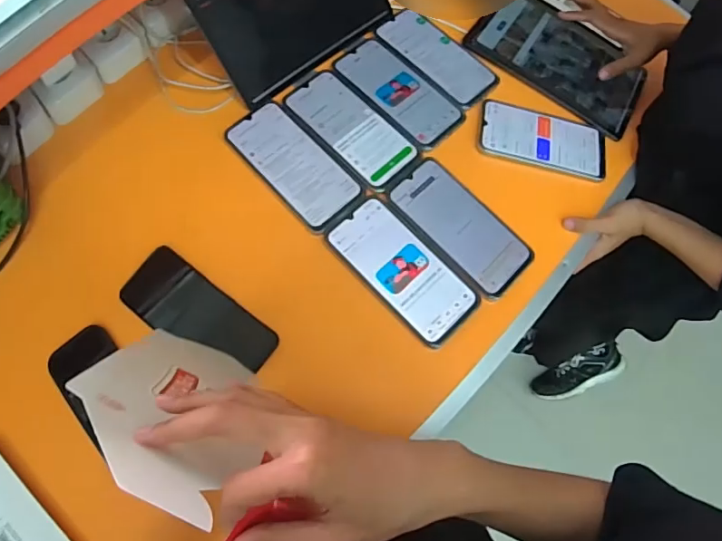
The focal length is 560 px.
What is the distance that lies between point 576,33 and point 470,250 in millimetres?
400

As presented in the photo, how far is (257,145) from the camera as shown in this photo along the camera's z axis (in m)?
0.61

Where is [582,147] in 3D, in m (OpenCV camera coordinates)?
(0.282, -0.149, 0.652)

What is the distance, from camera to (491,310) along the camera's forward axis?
58.5 cm

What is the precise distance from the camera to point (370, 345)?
1.829 feet

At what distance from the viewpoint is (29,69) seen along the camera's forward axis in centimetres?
31.6

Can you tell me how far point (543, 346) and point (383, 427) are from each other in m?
0.87

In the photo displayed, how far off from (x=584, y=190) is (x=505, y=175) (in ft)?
0.35

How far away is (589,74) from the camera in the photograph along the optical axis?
0.69 m

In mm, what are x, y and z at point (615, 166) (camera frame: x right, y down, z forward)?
(327, -126, 651)

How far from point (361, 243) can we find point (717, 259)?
41.2 centimetres

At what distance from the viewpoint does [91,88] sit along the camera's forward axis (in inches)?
24.02

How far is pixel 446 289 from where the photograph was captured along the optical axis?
22.93 inches

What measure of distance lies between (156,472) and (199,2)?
522 mm

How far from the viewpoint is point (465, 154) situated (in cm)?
63.4

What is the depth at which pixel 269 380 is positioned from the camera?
53.8 cm

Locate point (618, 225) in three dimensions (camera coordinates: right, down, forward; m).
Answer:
(0.308, -0.047, 0.614)

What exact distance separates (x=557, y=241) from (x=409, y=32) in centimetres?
33.3
